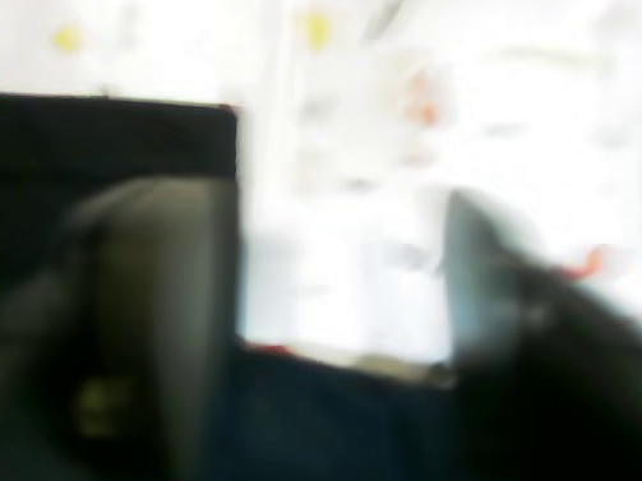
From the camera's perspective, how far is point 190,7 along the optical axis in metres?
0.168

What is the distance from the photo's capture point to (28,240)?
150mm

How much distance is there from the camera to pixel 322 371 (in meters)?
0.183

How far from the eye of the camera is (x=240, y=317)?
0.178 metres

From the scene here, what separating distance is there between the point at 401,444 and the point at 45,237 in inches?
4.15

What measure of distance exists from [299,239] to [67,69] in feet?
0.221

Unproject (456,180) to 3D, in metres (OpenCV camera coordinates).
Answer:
(0.035, -0.015, 0.183)

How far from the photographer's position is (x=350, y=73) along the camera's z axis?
0.176 metres

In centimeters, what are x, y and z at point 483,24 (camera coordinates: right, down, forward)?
(4.1, -5.4, 18.1)

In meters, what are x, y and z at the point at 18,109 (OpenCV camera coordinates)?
(-0.068, -0.029, 0.159)

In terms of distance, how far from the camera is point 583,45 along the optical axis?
186 millimetres

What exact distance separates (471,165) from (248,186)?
5.8 cm

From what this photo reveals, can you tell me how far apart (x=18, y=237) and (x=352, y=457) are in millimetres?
101

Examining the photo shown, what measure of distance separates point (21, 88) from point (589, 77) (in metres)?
0.141

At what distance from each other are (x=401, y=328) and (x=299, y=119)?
0.198 ft

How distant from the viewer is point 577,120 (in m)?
0.187

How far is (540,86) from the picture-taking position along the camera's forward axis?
185 mm

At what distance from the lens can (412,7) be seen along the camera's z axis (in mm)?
177
